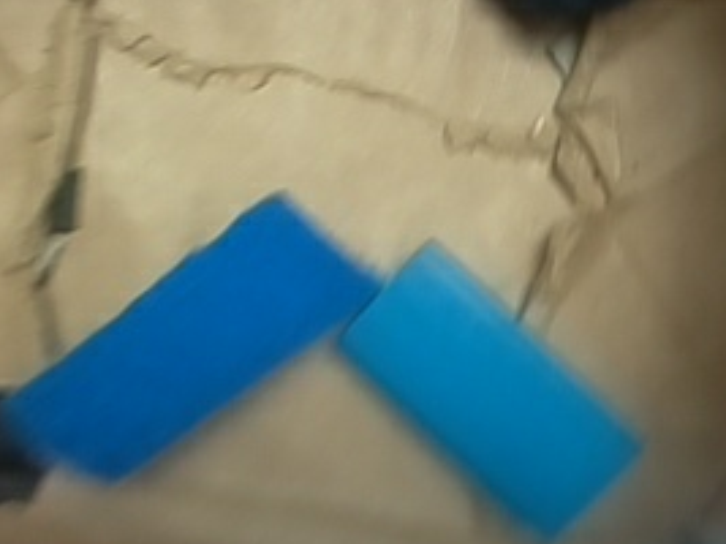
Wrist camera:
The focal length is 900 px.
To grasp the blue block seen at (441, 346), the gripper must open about 29 millimetres.
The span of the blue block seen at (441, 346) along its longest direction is 61 millimetres.
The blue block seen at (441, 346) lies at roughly 185 millimetres from the camera.
